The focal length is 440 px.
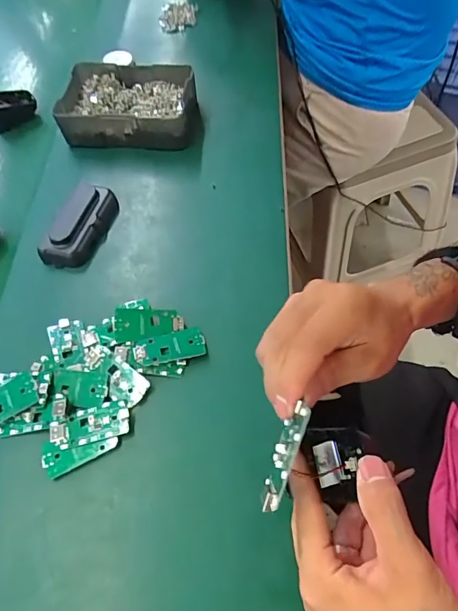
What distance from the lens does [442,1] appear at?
65.6 cm

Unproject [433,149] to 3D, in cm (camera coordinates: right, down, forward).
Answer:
(43.1, -32.7, 90.8)

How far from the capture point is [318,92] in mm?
770

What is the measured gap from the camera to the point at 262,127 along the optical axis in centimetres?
59.9

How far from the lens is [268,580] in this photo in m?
0.314

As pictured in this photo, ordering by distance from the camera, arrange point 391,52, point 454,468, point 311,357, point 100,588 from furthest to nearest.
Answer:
point 391,52
point 454,468
point 100,588
point 311,357

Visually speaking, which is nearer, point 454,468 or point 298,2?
point 454,468

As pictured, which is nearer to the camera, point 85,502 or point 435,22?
point 85,502

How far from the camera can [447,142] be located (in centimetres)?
90.1

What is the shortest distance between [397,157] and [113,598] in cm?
88.6

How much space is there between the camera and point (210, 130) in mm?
601

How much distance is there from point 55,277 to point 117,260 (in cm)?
6.7

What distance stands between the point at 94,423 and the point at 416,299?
0.925 ft

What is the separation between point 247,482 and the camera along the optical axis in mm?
343

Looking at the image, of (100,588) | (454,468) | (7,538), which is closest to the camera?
(100,588)

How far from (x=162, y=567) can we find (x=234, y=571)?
0.177 ft

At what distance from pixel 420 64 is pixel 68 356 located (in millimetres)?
707

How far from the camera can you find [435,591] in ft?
0.647

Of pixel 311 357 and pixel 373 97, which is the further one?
pixel 373 97

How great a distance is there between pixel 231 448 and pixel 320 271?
78.5 centimetres

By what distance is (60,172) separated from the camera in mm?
572

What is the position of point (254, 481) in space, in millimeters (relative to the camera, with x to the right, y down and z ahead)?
(21, 141, 342)

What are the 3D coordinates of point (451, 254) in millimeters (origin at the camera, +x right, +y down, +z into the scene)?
(186, -43, 356)
